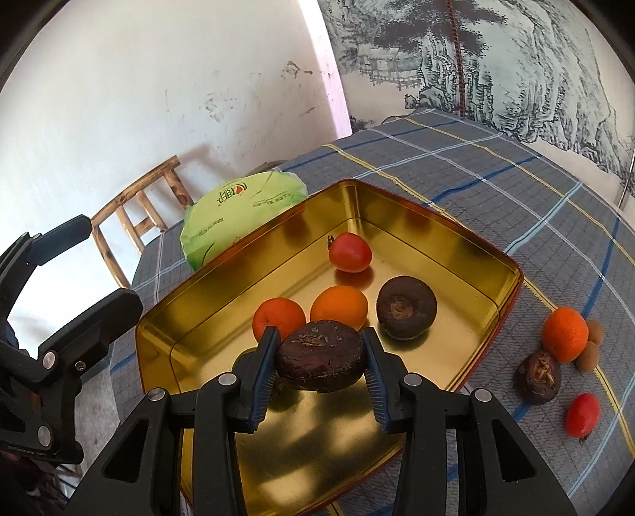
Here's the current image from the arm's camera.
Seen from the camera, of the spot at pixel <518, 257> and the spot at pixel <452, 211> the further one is the spot at pixel <452, 211>.
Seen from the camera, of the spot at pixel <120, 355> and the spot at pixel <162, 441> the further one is the spot at pixel <120, 355>.
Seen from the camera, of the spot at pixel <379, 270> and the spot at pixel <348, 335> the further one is the spot at pixel <379, 270>.
